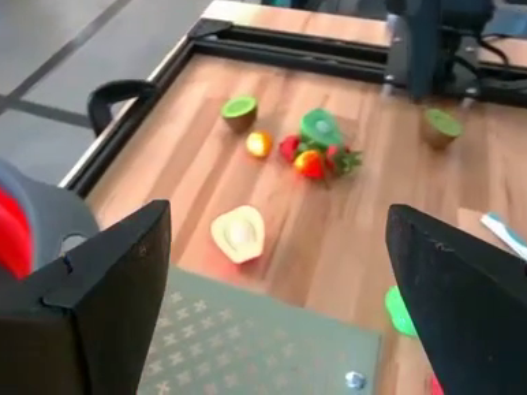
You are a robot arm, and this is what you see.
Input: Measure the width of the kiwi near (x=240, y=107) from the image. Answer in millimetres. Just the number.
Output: 44
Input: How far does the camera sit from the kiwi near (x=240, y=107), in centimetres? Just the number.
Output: 57.4
